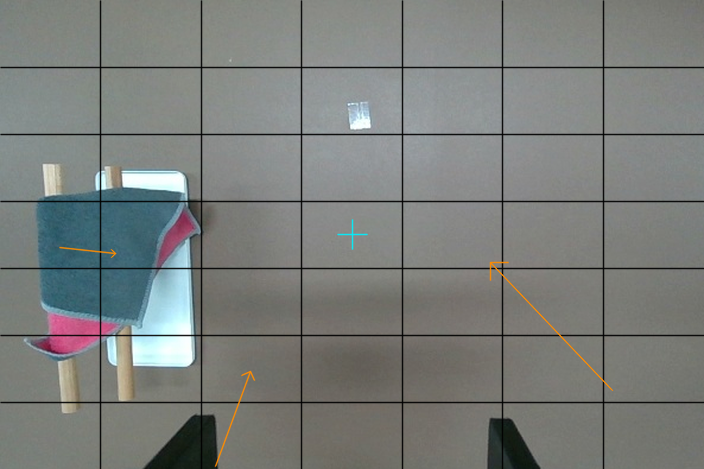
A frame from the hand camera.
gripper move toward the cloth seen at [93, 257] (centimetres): 26.7 to the left, 3.4 up, 27.5 forward
